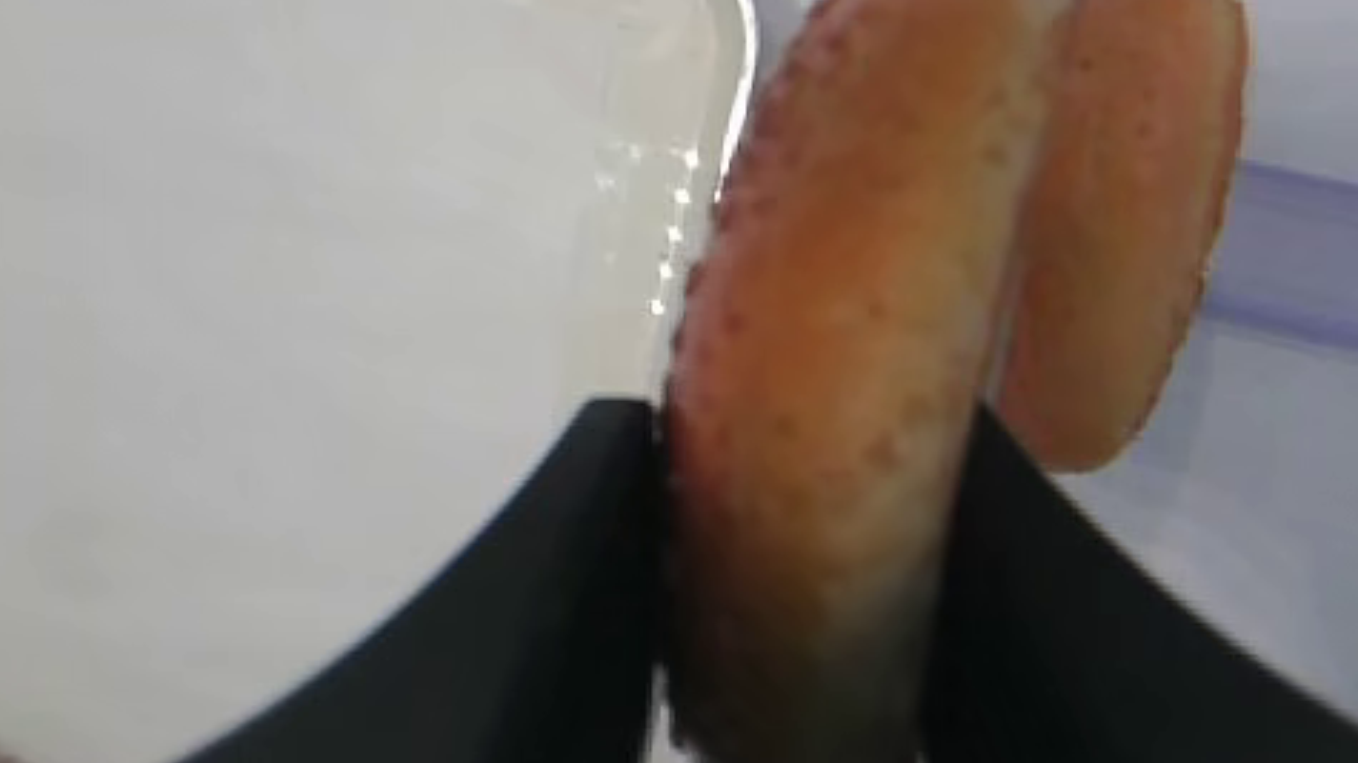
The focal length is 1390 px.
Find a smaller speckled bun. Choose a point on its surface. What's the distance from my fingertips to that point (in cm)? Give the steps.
Where the fingertips would meet: at (781, 489), depth ~ 12.2 cm
Smaller speckled bun: at (850, 284), depth ~ 9.8 cm
Forward = object depth - fingertip depth = 9.8 - 12.2 = -2.4 cm
Right of the fingertips ~ 0.5 cm
Down from the fingertips ~ -1.9 cm
Distance = sqrt(forward**2 + right**2 + down**2) = sqrt((-2.4)**2 + 0.5**2 + (-1.9)**2) = 3.1 cm
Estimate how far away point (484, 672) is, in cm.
7.6
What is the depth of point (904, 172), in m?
0.10
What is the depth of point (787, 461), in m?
0.10
